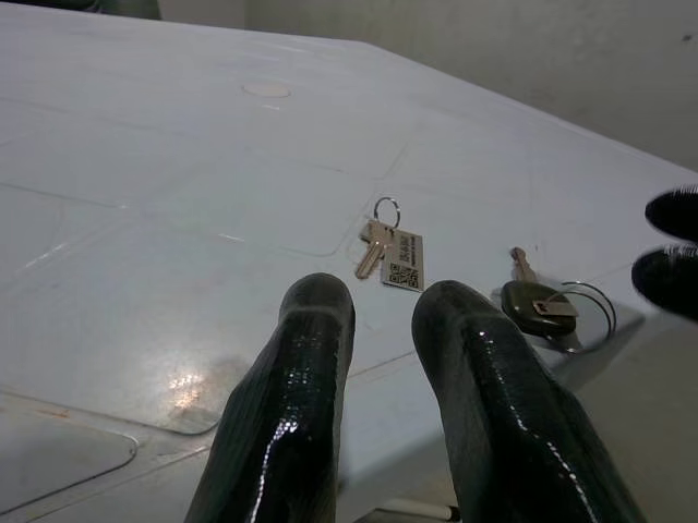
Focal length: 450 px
1. Give me the depth of point <16, 475>. (Unit: centimetres) Answer in a sentence.
It's about 11.2 cm away.
2. Tell me the distance from the camera to point <301, 173>. (Unit: centimetres) Tell me briefly.
Close to 29.3 cm.
3. Given point <316, 329> and the tagged key at <387, 257>, return the one farther from the camera. Answer in a sentence.
The tagged key at <387, 257> is farther.
4. Next, the distance between point <341, 250> and the tagged key at <387, 257>. (Unit: centimetres) Tell me briefly.
Best guess: 2.4 cm.
5. Straight-line distance, point <139, 239> to point <16, 475> (centimetres)? Tell me briefly.
Estimated: 11.3 cm.
